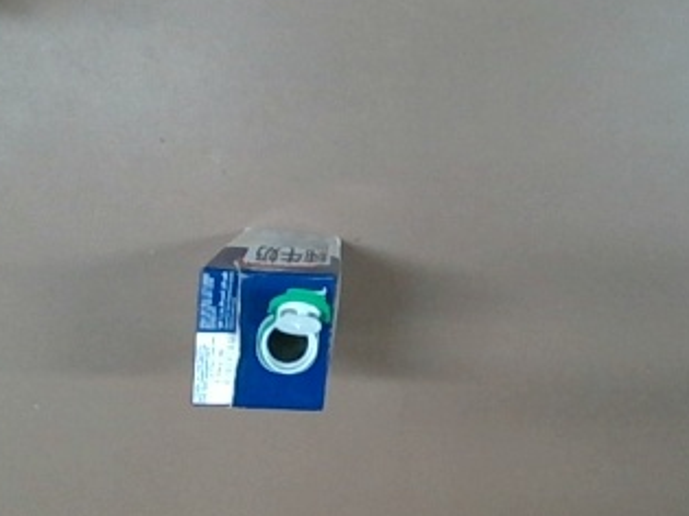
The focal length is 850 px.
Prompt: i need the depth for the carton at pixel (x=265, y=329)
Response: 17.3 inches

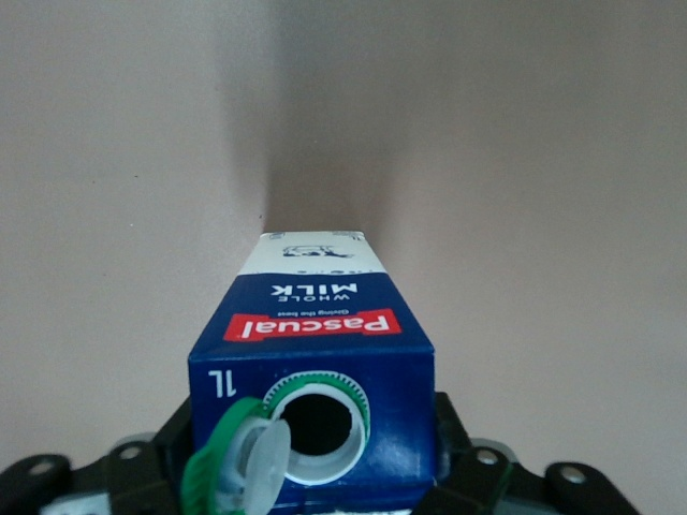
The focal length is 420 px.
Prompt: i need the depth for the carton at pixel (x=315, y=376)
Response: 4.9 inches

